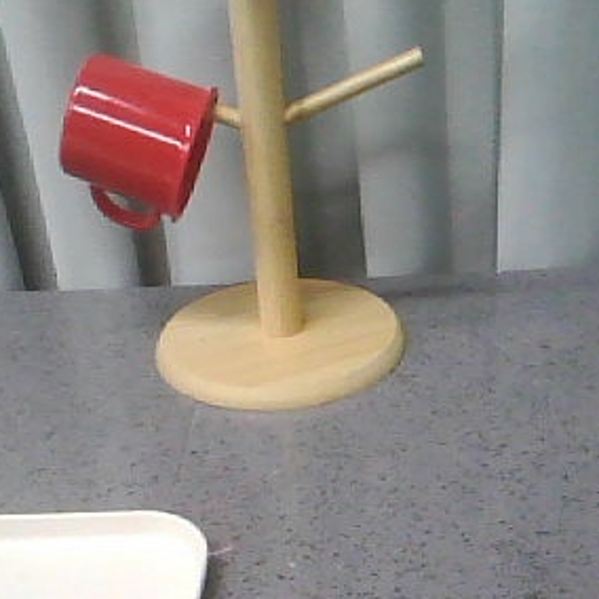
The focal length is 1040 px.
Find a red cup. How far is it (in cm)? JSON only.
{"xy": [138, 123], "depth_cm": 52.5}
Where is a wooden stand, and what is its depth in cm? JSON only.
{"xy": [281, 340], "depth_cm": 61.3}
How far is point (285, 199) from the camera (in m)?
0.574
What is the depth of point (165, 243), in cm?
72.4
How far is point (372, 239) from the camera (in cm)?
70.2
